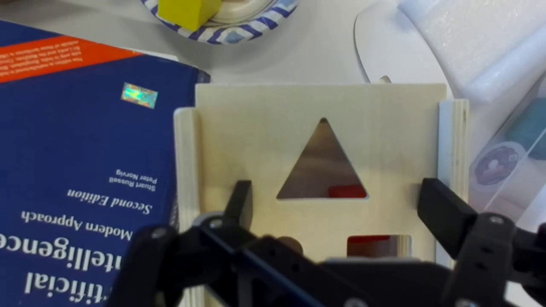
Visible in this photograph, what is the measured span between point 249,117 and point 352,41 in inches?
6.97

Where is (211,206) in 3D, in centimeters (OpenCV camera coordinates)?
(-3.1, 2.6, 15.5)

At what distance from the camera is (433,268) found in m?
0.10

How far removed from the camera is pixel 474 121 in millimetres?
294

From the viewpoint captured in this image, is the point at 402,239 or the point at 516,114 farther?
the point at 516,114

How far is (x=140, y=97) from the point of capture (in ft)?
0.77

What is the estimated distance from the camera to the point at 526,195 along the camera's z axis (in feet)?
0.72

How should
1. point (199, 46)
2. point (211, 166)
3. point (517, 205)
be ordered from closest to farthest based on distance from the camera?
point (211, 166) → point (517, 205) → point (199, 46)

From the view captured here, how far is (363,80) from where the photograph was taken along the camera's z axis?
11.30 inches

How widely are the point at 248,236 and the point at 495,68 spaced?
287mm

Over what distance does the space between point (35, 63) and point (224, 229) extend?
0.707 ft

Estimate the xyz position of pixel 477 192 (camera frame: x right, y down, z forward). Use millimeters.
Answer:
(176, 33, 272)

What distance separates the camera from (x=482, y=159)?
0.29 meters

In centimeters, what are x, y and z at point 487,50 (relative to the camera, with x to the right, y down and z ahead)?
(18.9, -9.3, 27.9)

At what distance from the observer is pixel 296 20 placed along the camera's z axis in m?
0.28

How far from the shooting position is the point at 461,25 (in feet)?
0.91

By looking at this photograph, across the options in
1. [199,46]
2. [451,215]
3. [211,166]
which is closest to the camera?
[451,215]

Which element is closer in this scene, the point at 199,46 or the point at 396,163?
the point at 396,163

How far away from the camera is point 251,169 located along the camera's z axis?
154mm

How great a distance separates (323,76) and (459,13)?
13.0cm

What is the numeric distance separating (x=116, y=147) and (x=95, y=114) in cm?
2.9

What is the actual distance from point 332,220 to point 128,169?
0.16 meters
